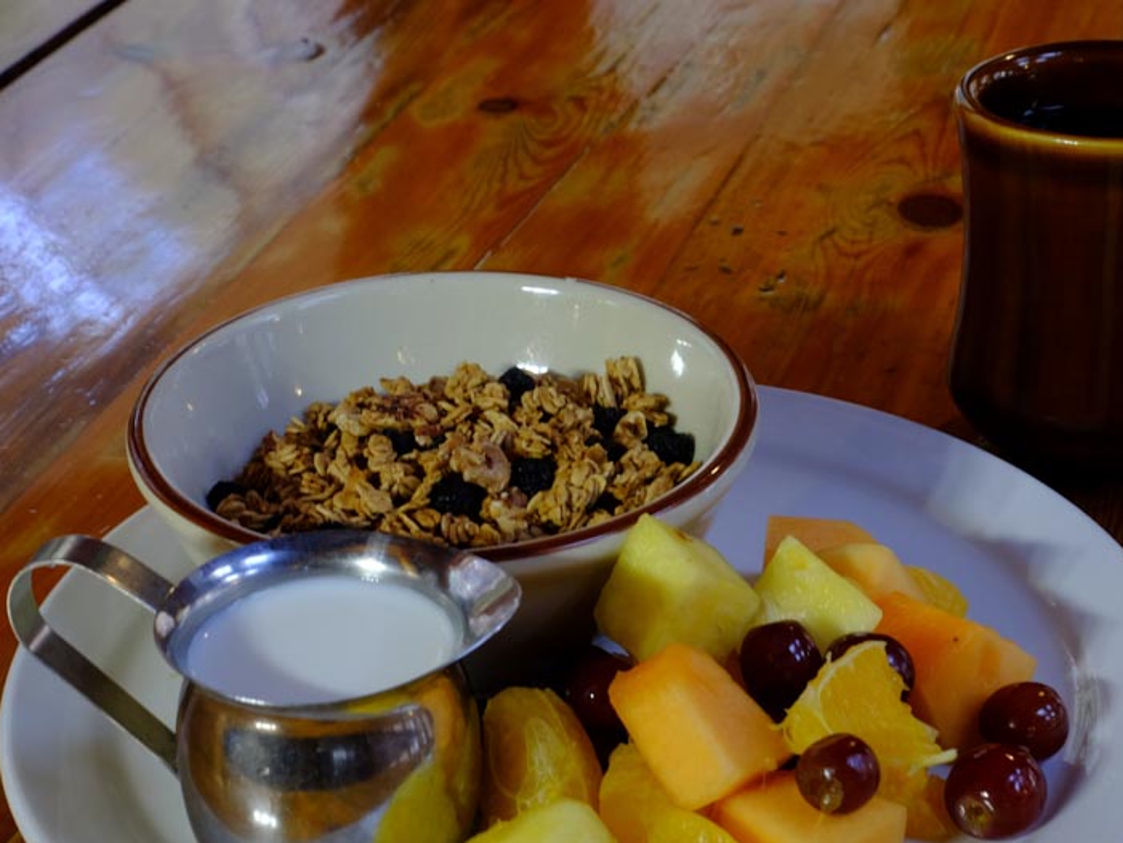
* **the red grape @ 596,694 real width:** 0.6 inches
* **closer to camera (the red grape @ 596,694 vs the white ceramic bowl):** the red grape
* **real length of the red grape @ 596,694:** 0.9 inches
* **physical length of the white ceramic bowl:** 5.7 inches
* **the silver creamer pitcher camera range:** 18.2 inches
